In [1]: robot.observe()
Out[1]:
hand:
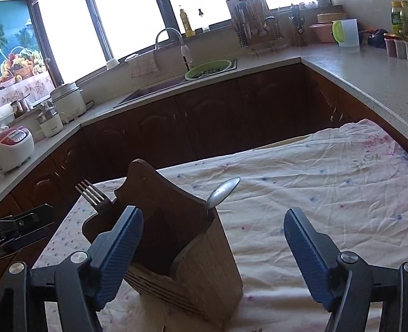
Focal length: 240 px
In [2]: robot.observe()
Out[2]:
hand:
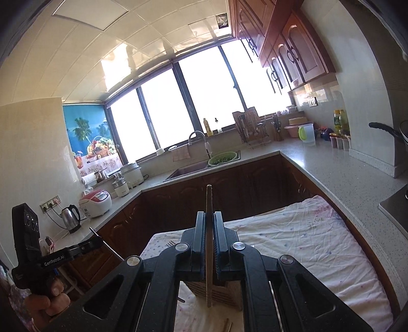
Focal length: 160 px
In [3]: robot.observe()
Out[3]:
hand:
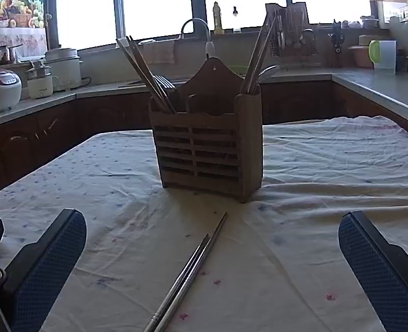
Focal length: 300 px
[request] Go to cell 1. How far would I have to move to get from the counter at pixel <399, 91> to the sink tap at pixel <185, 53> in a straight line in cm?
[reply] 135.2 cm
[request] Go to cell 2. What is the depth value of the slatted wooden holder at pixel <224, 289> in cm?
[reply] 22.5 cm
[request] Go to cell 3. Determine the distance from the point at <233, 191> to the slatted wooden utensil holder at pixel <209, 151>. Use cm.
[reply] 5.9 cm
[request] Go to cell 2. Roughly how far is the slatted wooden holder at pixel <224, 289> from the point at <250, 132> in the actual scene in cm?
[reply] 148.1 cm
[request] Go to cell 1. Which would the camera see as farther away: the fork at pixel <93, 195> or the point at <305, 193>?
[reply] the point at <305, 193>
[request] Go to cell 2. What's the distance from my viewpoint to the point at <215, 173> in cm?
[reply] 135.1 cm
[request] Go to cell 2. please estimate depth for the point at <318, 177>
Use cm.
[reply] 55.6 cm
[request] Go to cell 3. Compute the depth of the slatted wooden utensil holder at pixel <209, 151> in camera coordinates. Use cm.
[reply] 39.1 cm
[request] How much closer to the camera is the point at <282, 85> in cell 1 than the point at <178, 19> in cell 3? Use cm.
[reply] 93.8 cm
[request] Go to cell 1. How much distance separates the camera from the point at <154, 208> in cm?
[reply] 23.2 cm
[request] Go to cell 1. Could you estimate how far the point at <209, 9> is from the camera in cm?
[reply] 154.3 cm
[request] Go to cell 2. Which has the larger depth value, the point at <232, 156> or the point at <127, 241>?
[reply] the point at <232, 156>
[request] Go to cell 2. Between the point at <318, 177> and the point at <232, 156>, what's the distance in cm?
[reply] 102.5 cm
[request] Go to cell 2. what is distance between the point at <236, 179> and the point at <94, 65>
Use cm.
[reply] 188.4 cm
